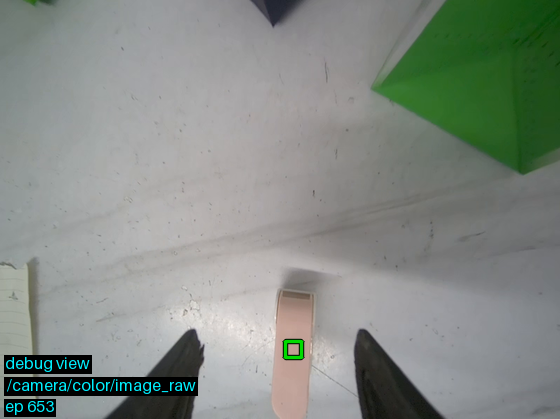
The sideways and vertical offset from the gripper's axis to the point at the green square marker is 1.0 cm to the right and 5.2 cm down.
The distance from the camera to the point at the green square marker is 14.8 cm.
